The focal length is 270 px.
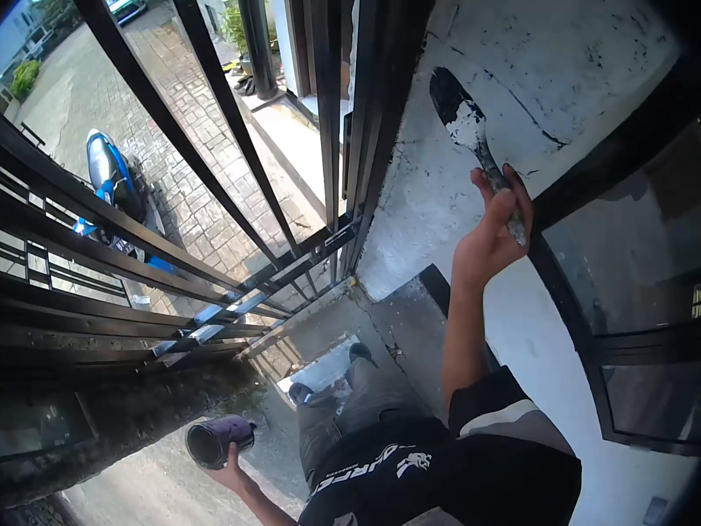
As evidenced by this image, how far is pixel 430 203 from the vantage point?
58.0 cm

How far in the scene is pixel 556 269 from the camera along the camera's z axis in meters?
0.831

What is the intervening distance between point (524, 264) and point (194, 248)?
7.447ft

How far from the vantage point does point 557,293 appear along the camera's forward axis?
830 mm

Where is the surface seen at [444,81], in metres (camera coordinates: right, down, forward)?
(0.103, -0.191, 0.224)

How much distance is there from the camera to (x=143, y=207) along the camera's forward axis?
5.435 feet

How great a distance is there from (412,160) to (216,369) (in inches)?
63.65

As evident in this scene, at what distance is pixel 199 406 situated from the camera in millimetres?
1009

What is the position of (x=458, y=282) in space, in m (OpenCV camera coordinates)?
(0.116, 0.020, 0.271)

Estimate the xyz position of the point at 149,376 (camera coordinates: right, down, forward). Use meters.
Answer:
(-0.801, 0.455, 0.786)

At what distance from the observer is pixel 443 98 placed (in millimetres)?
236

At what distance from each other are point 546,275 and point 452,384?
0.837 meters

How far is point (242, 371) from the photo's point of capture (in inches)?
73.33

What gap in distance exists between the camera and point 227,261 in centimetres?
196.1

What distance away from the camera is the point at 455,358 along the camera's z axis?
0.335m
